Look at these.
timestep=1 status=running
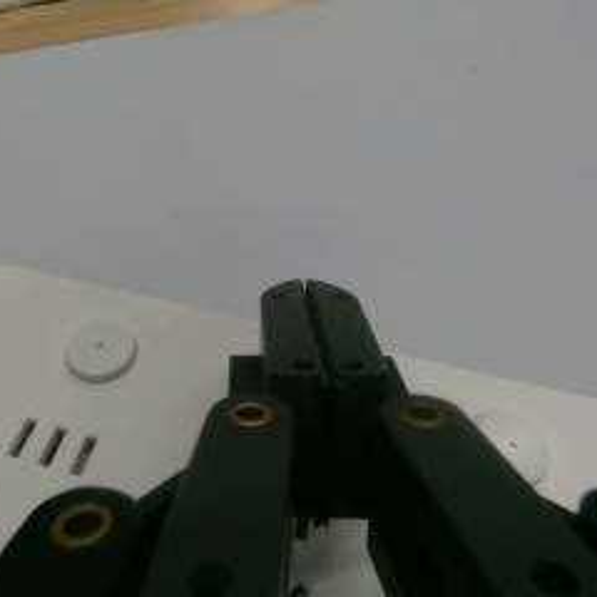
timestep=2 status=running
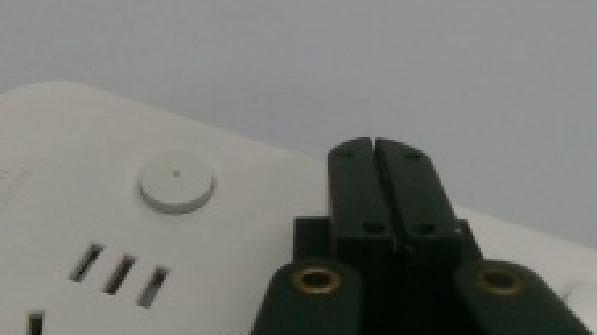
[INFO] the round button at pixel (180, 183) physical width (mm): 14
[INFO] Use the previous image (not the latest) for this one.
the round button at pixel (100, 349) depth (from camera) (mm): 112
